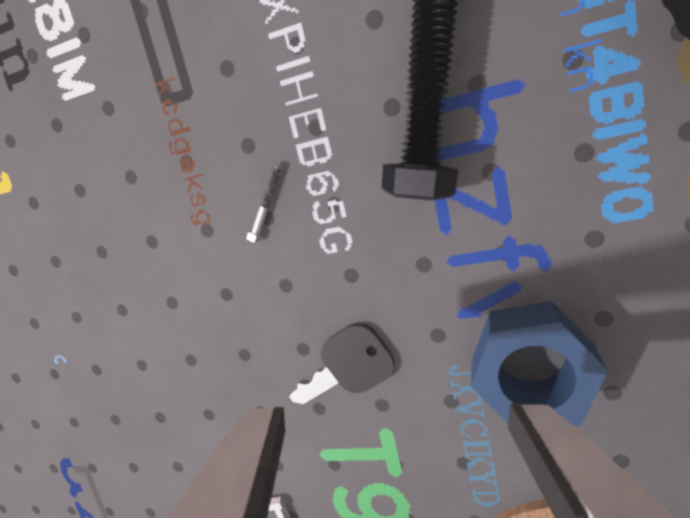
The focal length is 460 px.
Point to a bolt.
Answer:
(426, 92)

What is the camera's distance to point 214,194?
0.536 ft

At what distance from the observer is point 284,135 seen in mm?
151

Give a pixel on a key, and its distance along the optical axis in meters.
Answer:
[349,363], 0.163 meters

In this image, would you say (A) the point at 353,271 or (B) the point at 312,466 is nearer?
(A) the point at 353,271

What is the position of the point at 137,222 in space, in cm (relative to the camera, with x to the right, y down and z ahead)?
(-7.9, -1.4, 17.6)

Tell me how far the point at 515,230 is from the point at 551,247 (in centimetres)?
1.1

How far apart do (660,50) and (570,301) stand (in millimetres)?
71

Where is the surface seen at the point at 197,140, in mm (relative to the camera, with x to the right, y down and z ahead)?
(-51, -41, 159)

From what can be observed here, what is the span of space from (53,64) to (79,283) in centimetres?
8.4

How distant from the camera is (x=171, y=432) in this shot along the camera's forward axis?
0.657ft

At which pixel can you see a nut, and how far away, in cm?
(552, 390), 14.1 cm

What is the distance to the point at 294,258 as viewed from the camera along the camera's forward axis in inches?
6.36

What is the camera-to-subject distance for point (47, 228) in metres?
0.188

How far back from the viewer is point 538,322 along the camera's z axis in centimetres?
13.0

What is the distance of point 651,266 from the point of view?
5.18 inches

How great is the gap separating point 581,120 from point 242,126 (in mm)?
103

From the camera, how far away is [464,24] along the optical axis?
0.128 m

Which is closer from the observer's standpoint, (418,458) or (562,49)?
(562,49)
